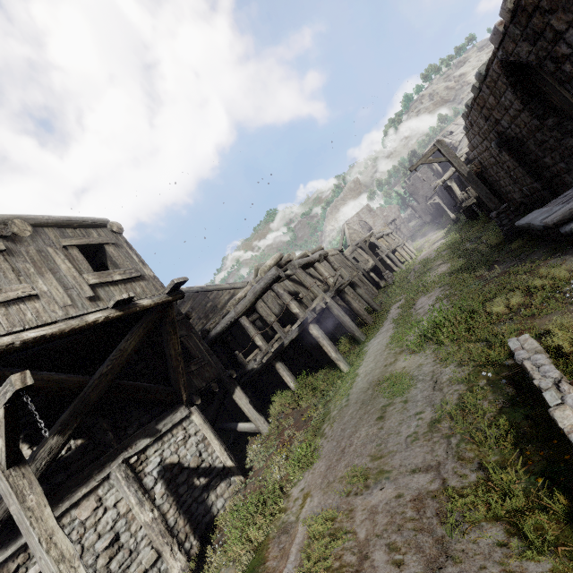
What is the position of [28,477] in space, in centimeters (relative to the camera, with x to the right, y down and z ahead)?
(-360, 266, 399)

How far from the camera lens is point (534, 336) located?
16.4 feet

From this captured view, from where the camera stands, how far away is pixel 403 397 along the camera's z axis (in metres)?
5.95

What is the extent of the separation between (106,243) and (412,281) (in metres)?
14.9

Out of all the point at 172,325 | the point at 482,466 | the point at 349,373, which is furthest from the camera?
the point at 349,373

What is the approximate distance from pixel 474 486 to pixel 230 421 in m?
12.4

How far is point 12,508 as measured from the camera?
383 centimetres

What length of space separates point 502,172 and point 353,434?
48.5 feet

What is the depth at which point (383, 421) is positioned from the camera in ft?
18.7

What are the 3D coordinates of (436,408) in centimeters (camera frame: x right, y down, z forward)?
(247, 201, 471)

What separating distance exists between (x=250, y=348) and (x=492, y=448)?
42.5 ft

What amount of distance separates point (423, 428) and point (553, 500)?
2.01 m

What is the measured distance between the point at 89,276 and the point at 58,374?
224 centimetres

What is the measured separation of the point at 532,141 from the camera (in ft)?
33.4

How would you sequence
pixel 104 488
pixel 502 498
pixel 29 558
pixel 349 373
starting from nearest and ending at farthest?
pixel 502 498, pixel 29 558, pixel 104 488, pixel 349 373

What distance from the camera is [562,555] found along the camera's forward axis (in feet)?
7.69

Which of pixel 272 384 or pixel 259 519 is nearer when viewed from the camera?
pixel 259 519

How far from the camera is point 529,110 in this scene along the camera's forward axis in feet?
29.8

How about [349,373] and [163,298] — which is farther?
[349,373]

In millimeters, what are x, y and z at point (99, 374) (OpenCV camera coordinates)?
(-4210, 1989, 6461)

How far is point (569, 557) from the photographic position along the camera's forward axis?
232 centimetres

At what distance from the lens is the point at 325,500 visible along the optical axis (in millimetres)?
4840
